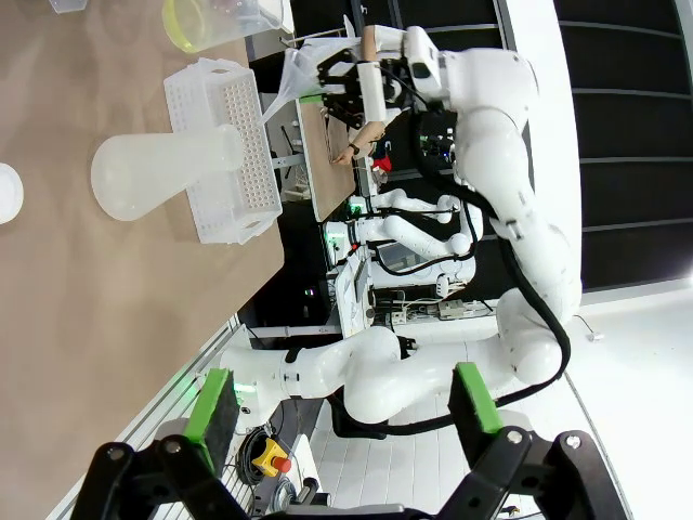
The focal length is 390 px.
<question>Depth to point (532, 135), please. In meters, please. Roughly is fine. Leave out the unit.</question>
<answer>3.9</answer>
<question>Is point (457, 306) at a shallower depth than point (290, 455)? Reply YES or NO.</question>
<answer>NO</answer>
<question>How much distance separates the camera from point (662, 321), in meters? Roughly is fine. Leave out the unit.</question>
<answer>3.5</answer>
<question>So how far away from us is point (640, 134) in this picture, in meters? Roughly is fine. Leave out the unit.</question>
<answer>3.7</answer>
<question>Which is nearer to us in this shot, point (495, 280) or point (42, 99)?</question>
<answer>point (42, 99)</answer>
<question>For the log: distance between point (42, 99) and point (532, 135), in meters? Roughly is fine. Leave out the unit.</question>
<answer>4.5</answer>
